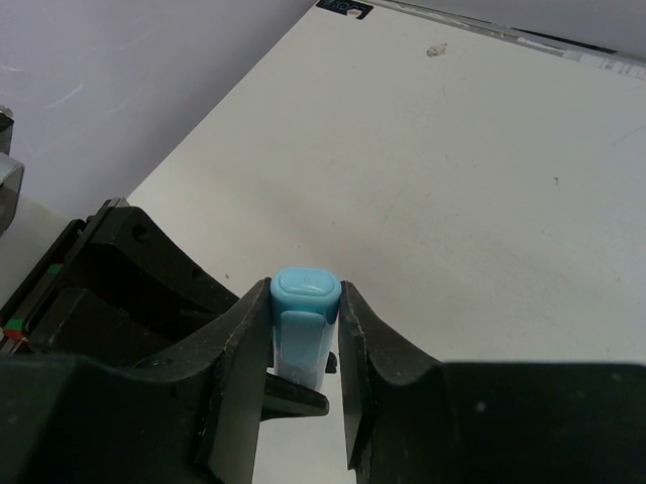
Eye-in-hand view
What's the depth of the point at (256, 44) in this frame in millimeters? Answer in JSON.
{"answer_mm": 707}
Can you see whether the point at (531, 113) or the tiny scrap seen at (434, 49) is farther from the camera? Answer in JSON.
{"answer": "tiny scrap seen at (434, 49)"}
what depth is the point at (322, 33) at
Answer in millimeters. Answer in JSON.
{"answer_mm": 658}
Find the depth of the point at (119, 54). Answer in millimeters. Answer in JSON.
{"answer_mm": 556}
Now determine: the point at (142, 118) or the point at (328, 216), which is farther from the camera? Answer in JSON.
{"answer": "point at (142, 118)"}
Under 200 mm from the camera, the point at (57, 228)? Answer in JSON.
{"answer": true}
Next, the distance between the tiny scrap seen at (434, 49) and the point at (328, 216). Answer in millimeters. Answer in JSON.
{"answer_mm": 302}
